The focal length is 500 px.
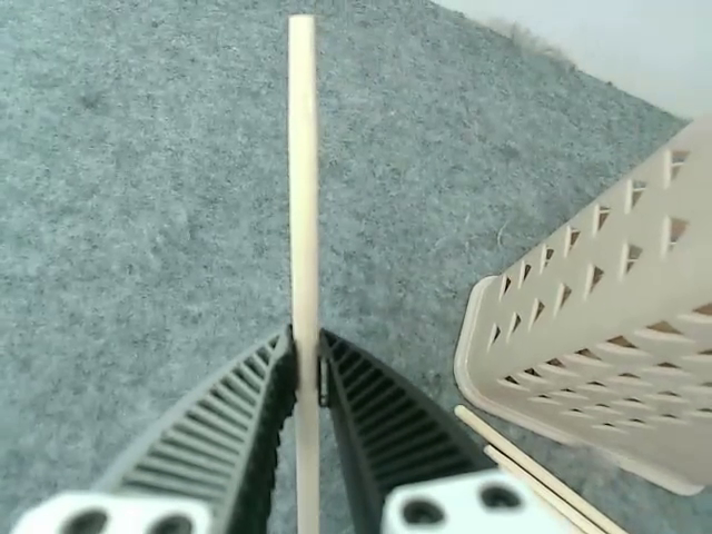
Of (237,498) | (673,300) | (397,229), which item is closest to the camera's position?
(237,498)

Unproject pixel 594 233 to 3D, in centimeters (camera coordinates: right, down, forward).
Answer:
(8.3, -1.3, 17.5)

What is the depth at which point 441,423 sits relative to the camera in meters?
0.095

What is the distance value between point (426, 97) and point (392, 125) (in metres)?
0.037

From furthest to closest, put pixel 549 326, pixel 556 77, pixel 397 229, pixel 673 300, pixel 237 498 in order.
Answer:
1. pixel 556 77
2. pixel 397 229
3. pixel 549 326
4. pixel 673 300
5. pixel 237 498

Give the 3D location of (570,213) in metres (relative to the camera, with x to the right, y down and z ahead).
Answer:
(0.129, -0.035, 0.303)

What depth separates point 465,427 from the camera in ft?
0.722

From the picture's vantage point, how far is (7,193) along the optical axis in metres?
0.234

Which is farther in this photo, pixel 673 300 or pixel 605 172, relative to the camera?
pixel 605 172

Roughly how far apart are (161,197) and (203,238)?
0.032m

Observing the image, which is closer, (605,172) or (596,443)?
(596,443)

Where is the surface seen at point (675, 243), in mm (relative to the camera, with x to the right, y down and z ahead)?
(83, -7, 131)

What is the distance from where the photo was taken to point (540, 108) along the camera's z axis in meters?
0.340

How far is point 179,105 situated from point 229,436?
0.759 ft

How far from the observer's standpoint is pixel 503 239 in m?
0.283

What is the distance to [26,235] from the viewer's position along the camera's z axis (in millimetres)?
226

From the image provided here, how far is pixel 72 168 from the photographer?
0.246 meters

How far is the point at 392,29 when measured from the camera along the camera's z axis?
34.3 centimetres

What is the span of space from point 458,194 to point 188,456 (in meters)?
0.235

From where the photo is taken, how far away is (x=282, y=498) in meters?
0.196

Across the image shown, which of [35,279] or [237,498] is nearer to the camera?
[237,498]

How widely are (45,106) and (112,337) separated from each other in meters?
0.136
